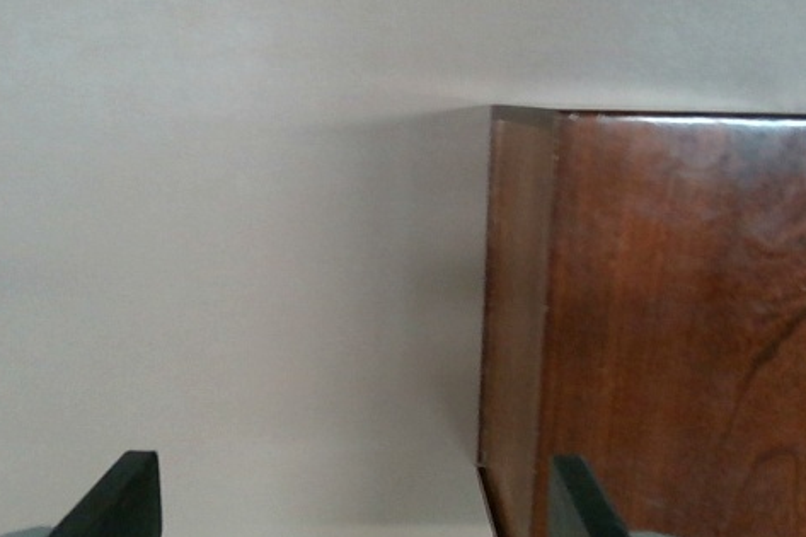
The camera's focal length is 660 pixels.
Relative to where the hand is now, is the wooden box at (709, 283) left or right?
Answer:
right
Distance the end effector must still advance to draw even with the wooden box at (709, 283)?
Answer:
223 millimeters
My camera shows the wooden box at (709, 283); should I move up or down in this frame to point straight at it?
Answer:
up
